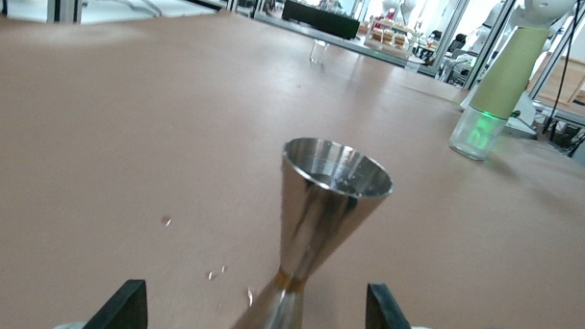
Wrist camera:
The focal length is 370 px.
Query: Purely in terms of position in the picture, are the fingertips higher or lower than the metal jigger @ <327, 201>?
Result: lower
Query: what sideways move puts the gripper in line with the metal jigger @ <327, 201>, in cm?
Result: 2.8 cm right
